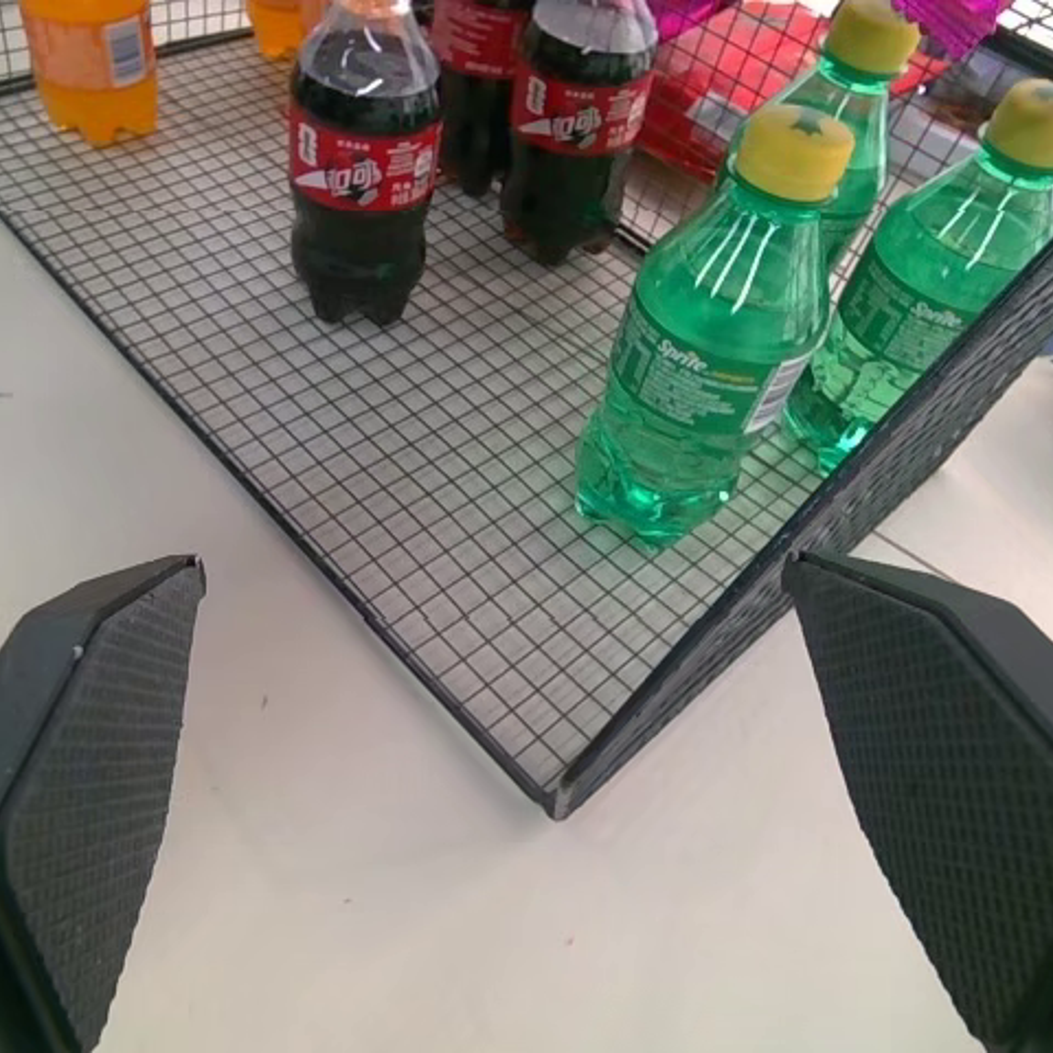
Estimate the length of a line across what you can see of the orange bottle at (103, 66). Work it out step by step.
Physical span: about 5.8 cm
Opposite edges: (36, 75), (154, 61)
Span in pixels = sqrt((154 - 36)^2 + (75 - 61)^2) = 119 px
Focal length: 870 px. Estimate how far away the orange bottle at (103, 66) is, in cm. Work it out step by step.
Depth = focal length * physical span / span in pixels = 870 * 5.8 / 119 = 42.4 cm
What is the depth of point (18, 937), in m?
0.06
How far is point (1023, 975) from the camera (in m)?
0.06
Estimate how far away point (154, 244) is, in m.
0.41
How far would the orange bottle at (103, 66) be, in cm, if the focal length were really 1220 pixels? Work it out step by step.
Depth = focal length * physical span / span in pixels = 1220 * 5.8 / 119 = 59.5 cm
